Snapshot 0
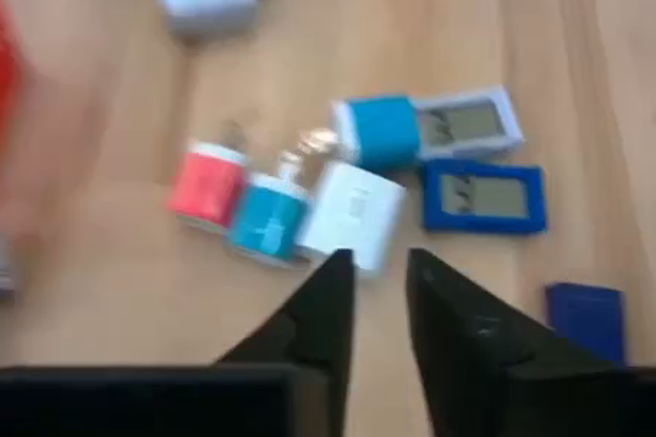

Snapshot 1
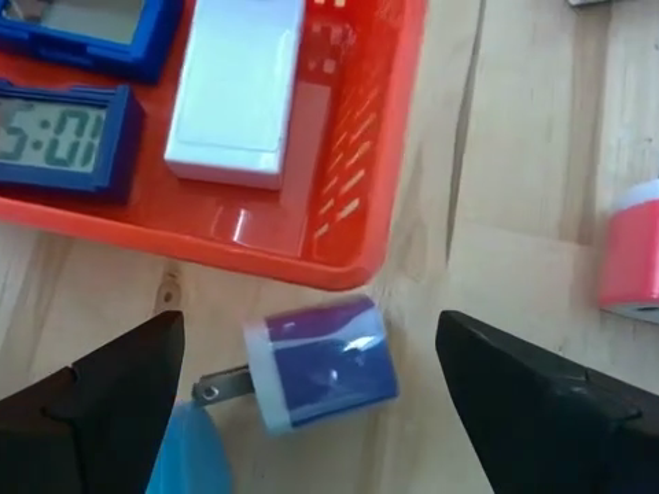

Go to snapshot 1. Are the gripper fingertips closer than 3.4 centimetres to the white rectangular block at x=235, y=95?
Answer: No
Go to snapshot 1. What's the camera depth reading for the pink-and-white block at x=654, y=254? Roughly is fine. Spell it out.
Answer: Twelve centimetres
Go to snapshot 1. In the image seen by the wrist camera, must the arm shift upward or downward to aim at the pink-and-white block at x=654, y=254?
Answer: Up
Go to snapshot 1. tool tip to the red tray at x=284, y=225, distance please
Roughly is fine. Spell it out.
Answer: Four centimetres
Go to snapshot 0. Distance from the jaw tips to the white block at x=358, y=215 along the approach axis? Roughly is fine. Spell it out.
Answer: Ten centimetres
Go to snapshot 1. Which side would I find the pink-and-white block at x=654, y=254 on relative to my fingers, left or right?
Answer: Right
